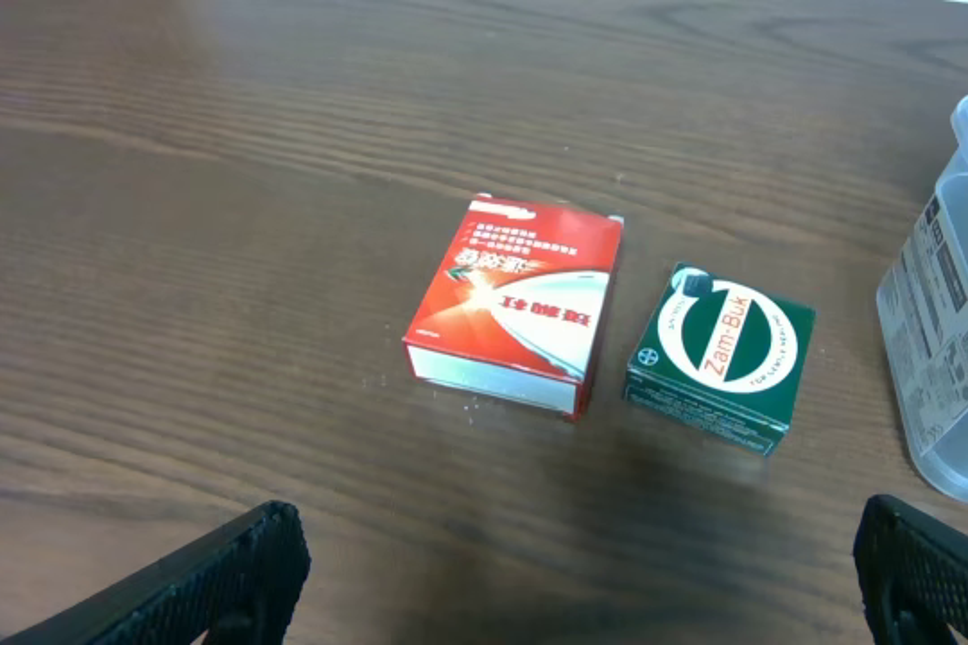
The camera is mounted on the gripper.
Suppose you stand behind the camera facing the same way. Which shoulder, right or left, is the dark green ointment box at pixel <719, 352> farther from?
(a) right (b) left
(b) left
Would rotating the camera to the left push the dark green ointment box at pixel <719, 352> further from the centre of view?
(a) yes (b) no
(a) yes
